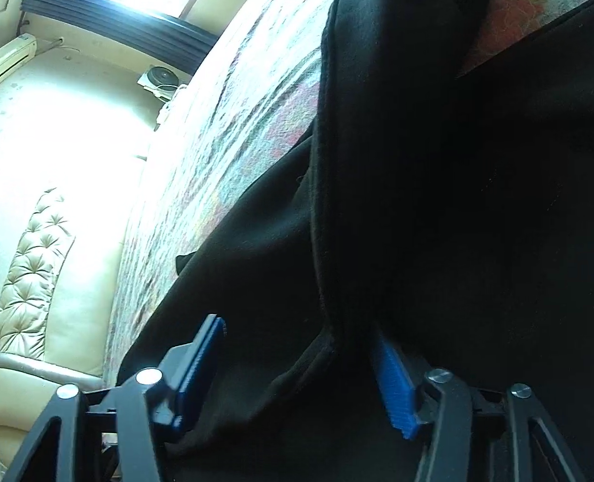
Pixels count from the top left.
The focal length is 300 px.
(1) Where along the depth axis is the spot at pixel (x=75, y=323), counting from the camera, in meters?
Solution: Approx. 0.877 meters
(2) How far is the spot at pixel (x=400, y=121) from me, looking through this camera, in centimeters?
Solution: Approx. 8.7 centimeters
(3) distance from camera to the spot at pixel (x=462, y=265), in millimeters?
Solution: Approx. 100 millimeters
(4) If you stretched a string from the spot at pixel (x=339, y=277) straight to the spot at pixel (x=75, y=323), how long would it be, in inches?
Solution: Approx. 47.8 inches
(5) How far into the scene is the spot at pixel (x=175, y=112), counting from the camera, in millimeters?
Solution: Approx. 1312 millimeters
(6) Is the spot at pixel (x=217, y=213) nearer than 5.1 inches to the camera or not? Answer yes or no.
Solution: No
